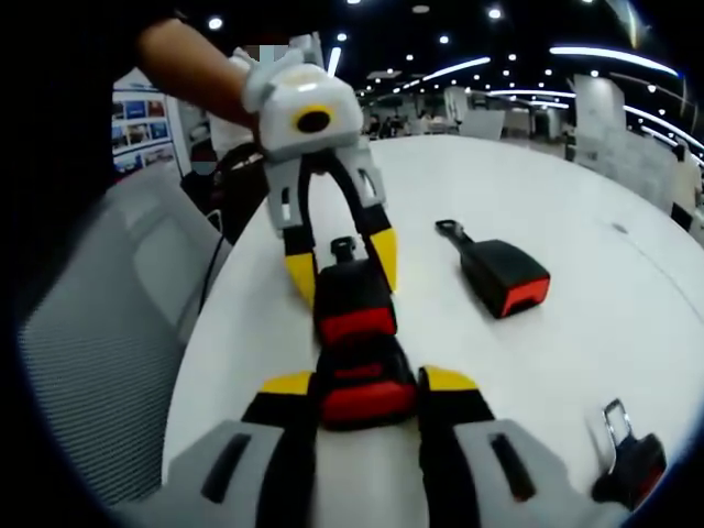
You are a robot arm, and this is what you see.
In this image, which is closer: pixel (504, 418) or pixel (263, 334)?
Answer:
pixel (504, 418)
Depth to pixel (381, 239), please. Answer in cm. Leave out the unit.
Answer:
18
Between pixel (512, 309) and pixel (268, 342), which is nearer the lens?
Answer:
pixel (512, 309)
What is the depth value of pixel (349, 444) (cm)? Leave out the unit.
Answer:
9
Estimate the camera's range to pixel (409, 462). Answer in cm. Leave out the unit.
Answer:
8
distance from pixel (512, 309) to pixel (409, 462) (cm)? Leave out the unit.
Answer:
12
